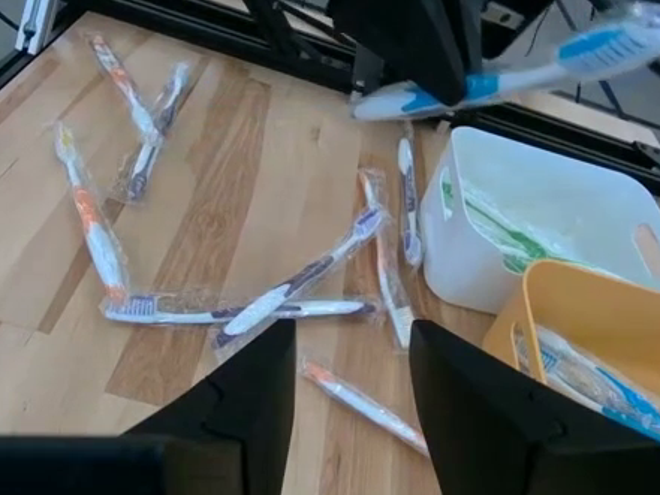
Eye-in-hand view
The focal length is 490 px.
the surface at (x=282, y=168) distance from the surface at (x=42, y=56) = 25.1 cm
more remote of the surface at (x=282, y=168) and the surface at (x=503, y=335) = the surface at (x=282, y=168)
the surface at (x=555, y=304) distance from the surface at (x=557, y=178) = 14.9 cm
